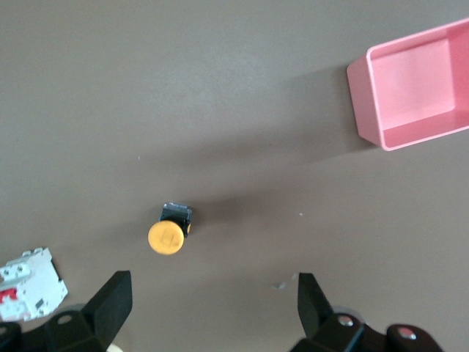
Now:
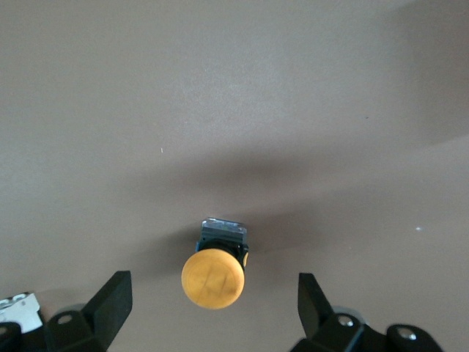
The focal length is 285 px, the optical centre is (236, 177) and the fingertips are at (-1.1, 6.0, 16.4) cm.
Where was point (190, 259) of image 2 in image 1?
[153, 226]
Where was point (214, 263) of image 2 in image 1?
[166, 228]
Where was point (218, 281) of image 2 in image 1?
[168, 238]
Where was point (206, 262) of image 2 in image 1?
[162, 228]
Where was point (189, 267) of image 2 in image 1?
[152, 230]
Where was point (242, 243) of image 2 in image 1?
[187, 219]
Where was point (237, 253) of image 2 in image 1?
[182, 224]
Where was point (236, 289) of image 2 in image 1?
[178, 243]
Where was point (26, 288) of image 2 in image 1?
[43, 244]
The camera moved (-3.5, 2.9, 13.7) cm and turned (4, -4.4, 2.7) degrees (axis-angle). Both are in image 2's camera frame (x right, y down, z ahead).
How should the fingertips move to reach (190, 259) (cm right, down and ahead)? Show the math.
Match in image 1: (153, 226)
Lens distortion: small
Corrected for the turn = (153, 226) rotated by (-4, 4.4, -2.7) degrees = (178, 249)
Parallax in x = 178 − 190 = -12 px
Pixels from centre = 178 − 236 = -58 px
Depth = (focal length × move right − pixels from centre × move ahead) / parallax = (285 × (-3.5) − (-58) × 13.7) / (-12) = (-997.5 − (-794.6)) / (-12) = -202.9 / (-12) = 16.9 cm
Right of the camera = (x − centre x) × depth / focal length = (190 − 236) × 16.9 / 285 = -2.7 cm
Down from the camera = (y − centre y) × depth / focal length = (259 − 177) × 16.9 / 285 = 4.9 cm
From the fingertips = (right, down, depth) − fingertips = (-2.7, 4.9, 16.9) − (-1.1, 6.0, 16.4) = (-1.6, -1.1, 0.5) cm
Would the fingertips close on that exact spot? maybe
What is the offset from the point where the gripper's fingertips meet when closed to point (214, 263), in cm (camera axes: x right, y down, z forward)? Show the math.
Match in image 1: (166, 228)
Lens distortion: small
Corrected for the turn = (166, 228) rotated by (-4, 4.4, -2.7) degrees = (191, 251)
Parallax in x = 191 − 214 = -23 px
Pixels from centre = 191 − 236 = -45 px
Depth = (focal length × move right − pixels from centre × move ahead) / parallax = (285 × (-3.5) − (-45) × 13.7) / (-23) = (-997.5 − (-616.5)) / (-23) = -381 / (-23) = 16.6 cm
Right of the camera = (x − centre x) × depth / focal length = (214 − 236) × 16.6 / 285 = -1.3 cm
Down from the camera = (y − centre y) × depth / focal length = (263 − 177) × 16.6 / 285 = 5.0 cm
From the fingertips = (right, down, depth) − fingertips = (-1.3, 5.0, 16.6) − (-1.1, 6.0, 16.4) = (-0.2, -1.0, 0.2) cm
Would the fingertips close on that exact spot? yes
